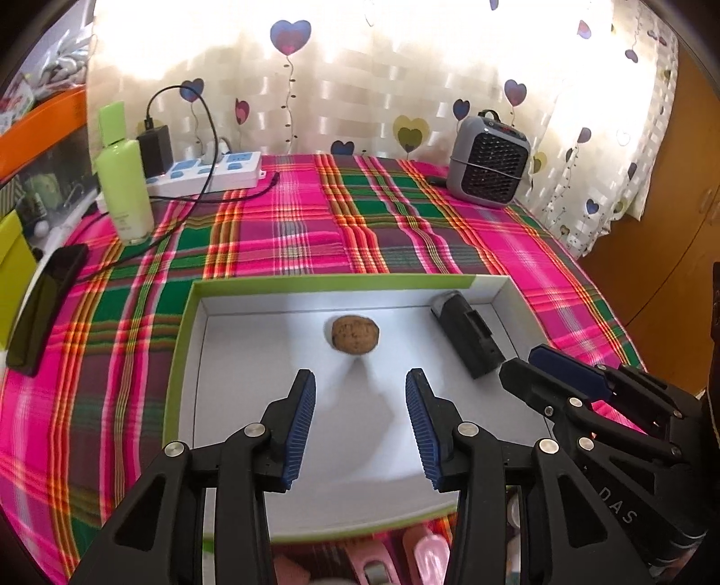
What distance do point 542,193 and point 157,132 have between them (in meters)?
0.800

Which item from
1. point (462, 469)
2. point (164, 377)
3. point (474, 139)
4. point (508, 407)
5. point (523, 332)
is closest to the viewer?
point (462, 469)

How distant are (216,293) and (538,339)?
229 mm

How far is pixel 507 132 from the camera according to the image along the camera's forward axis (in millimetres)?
281

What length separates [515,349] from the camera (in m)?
0.199

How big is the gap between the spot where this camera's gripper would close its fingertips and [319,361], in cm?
4.8

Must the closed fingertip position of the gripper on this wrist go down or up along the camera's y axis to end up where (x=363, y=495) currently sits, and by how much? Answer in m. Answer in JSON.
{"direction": "down", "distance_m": 0.066}

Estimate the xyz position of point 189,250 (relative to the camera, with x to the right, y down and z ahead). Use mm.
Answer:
(-159, -52, 220)

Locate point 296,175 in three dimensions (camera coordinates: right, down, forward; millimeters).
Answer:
(-86, -179, 342)

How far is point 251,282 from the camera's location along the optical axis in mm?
164

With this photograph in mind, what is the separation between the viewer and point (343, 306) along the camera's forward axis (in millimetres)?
195

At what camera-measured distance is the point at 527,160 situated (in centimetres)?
30.6

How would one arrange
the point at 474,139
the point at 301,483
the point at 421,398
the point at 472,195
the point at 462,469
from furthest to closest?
the point at 472,195, the point at 474,139, the point at 301,483, the point at 421,398, the point at 462,469

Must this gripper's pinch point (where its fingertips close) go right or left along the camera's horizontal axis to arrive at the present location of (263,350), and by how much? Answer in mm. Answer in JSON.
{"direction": "left", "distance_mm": 61}

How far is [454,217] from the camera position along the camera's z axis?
327 mm

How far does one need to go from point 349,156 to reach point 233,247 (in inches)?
11.23

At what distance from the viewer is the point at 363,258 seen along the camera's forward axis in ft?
0.804

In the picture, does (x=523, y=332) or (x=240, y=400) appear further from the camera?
(x=523, y=332)

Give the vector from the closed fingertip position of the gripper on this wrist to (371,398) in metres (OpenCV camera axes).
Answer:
(0.008, 0.021, 0.030)

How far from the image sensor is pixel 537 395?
0.341ft

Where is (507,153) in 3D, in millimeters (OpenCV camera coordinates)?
(204, -210, 299)

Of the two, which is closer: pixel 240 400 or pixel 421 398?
pixel 421 398

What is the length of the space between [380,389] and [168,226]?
272mm

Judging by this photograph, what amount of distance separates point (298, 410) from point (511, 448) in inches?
2.84

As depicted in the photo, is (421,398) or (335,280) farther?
(335,280)

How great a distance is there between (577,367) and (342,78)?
0.476 meters

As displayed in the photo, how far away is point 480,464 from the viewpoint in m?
0.061
